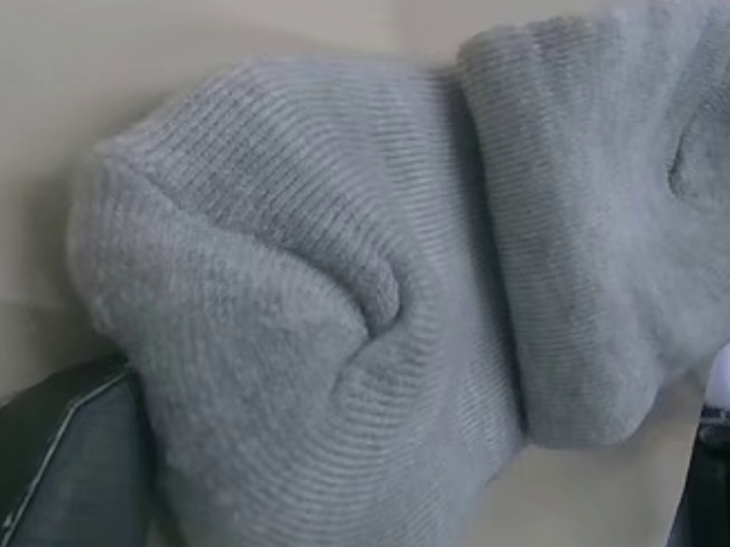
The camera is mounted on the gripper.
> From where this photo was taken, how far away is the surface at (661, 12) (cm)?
15.8
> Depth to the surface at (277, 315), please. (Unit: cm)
9.2
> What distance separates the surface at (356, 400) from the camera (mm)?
101
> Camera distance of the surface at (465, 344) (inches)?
5.2
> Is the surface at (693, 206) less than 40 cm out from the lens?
yes
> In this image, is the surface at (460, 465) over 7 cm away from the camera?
yes
